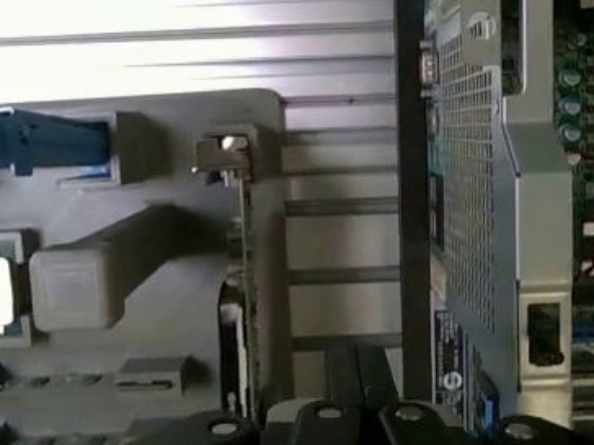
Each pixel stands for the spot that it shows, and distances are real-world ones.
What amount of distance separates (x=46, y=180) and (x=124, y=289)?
14.6cm

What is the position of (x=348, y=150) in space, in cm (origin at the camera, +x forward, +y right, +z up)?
(36.0, 2.9, 4.1)

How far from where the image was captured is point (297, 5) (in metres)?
0.351

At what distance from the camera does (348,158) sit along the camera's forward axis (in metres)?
0.361

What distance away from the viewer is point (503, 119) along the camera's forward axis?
20.4 cm

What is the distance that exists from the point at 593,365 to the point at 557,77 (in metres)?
0.158

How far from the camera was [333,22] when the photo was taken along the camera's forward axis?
1.152ft

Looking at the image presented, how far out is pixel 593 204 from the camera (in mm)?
337

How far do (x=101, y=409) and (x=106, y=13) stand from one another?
0.739 feet

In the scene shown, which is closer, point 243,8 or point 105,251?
point 105,251

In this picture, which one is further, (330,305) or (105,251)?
(330,305)

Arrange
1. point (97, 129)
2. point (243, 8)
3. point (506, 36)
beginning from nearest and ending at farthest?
point (506, 36) → point (97, 129) → point (243, 8)

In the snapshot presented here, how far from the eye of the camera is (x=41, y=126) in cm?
24.5

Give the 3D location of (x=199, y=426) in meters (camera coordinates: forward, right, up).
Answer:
(0.106, -0.016, -0.033)

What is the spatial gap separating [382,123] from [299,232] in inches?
3.05

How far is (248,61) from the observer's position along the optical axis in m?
0.356

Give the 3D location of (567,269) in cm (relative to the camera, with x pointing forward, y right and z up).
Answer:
(19.3, 8.2, -1.4)

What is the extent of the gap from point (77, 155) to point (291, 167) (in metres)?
0.123

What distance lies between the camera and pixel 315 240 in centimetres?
36.8

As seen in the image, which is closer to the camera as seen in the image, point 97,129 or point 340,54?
point 97,129

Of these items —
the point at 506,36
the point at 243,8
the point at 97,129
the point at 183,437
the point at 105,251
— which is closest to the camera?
the point at 183,437

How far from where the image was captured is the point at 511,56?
0.666 feet

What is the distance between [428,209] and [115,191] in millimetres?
173
